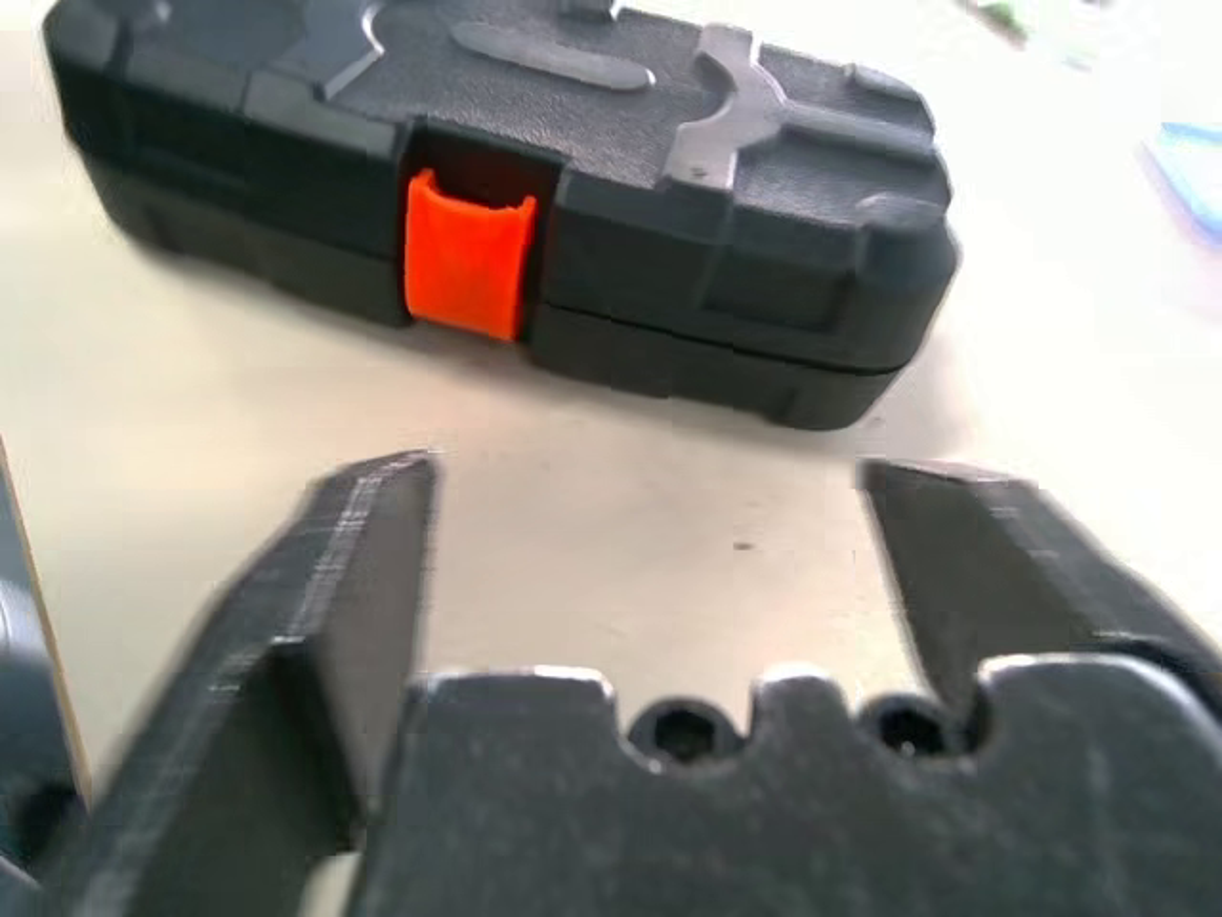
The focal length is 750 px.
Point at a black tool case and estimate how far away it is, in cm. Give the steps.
Location: (573, 211)
Edges: (50, 68), (953, 270)
Apparent span = √((953 − 50)² + (270 − 68)²) = 925 px
Physical span ≈ 22.2 cm
Distance from the camera = focal length × physical span / apparent span = 750 × 22.2 / 925 = 18.0 cm
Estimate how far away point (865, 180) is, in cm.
18.6
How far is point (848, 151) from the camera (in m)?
0.195
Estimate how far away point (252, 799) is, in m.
0.061
